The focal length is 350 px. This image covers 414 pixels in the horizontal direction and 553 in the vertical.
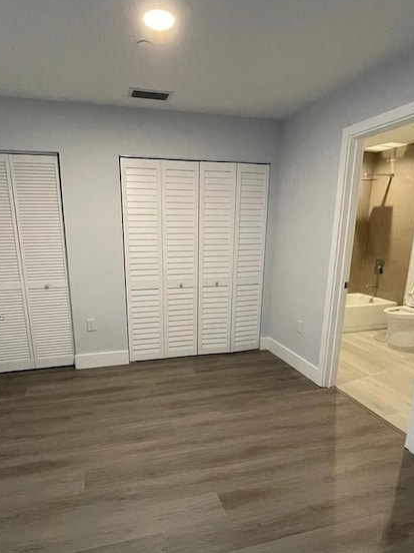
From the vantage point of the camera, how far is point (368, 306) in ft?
15.8

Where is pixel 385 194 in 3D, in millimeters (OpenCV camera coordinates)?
(2508, -1097, 5212)

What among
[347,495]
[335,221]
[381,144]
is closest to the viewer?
[347,495]

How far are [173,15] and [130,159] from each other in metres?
1.57

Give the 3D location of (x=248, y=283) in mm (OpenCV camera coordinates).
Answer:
(446, 104, 3861)

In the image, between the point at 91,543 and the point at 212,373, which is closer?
the point at 91,543

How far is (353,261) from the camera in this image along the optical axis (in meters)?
5.55

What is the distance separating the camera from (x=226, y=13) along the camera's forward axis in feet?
6.11

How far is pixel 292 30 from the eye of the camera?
6.63 ft

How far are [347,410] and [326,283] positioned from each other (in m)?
1.06

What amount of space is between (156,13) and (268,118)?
2.02 m

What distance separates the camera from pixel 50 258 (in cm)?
324

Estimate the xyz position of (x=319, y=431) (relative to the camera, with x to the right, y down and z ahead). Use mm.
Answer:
(796, 1112, 2391)

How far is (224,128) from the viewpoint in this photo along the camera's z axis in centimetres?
357

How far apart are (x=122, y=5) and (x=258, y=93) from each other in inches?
55.8

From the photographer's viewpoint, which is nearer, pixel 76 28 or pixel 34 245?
pixel 76 28

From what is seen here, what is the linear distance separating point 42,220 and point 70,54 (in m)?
1.42

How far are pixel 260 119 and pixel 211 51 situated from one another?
60.2 inches

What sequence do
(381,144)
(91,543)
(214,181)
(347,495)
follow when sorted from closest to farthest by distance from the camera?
(91,543), (347,495), (214,181), (381,144)

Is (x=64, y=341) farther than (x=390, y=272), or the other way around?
(x=390, y=272)

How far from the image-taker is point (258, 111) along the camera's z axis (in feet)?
11.2

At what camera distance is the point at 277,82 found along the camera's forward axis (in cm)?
272

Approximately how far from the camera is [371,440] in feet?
7.56
